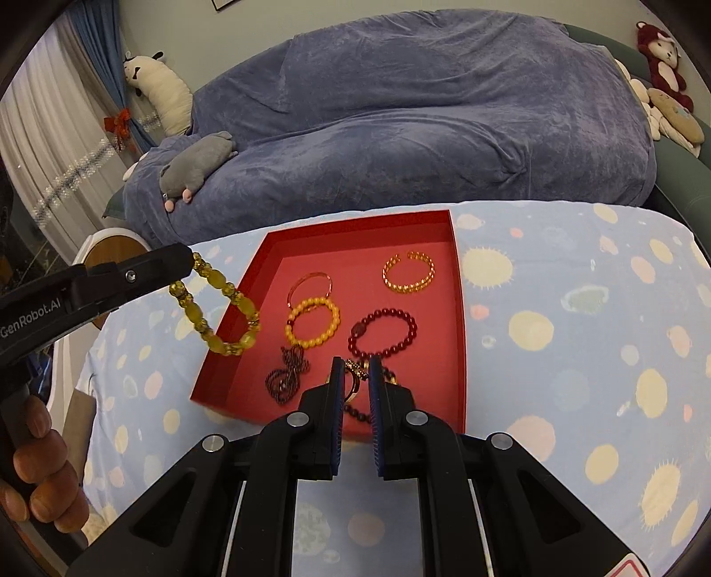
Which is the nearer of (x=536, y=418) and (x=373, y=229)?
(x=536, y=418)

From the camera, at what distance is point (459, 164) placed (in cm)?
67.9

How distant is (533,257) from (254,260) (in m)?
0.342

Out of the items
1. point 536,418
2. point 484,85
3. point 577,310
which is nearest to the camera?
point 536,418

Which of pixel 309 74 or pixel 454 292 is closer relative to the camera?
pixel 454 292

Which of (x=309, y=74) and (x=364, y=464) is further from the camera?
(x=309, y=74)

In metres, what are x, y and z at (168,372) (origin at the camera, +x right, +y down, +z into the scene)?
(-0.268, 0.104, 0.316)

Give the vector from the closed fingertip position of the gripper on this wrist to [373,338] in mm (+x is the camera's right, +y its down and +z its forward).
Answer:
(15, 2, 140)

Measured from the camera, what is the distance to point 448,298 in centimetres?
27.3

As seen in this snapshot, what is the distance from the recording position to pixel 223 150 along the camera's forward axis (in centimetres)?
105.0

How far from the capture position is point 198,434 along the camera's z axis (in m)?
0.244

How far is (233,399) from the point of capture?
263 millimetres

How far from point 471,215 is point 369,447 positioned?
1.035ft

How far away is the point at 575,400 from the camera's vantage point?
0.551 ft

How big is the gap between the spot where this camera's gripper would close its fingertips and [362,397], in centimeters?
11.4

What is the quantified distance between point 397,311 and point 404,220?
0.368 feet

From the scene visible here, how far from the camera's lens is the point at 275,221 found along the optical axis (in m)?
0.904

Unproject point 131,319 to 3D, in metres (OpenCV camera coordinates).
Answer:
(-0.480, 0.044, 0.440)

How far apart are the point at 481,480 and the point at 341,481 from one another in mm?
167

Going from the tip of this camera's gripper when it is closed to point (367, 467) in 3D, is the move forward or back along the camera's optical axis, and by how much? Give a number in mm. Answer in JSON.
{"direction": "forward", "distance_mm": 63}

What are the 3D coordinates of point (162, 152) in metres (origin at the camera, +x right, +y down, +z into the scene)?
(-1.017, -0.767, 1.024)

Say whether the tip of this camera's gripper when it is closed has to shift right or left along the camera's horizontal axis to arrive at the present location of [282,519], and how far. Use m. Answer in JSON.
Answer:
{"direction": "left", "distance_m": 0.016}

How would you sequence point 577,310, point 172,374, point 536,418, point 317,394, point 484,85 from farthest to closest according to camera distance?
point 484,85, point 172,374, point 577,310, point 536,418, point 317,394

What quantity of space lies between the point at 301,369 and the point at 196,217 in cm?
98.3

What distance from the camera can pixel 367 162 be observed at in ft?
2.422

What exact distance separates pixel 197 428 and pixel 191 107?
6.035ft

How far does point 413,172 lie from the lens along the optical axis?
72.1 cm
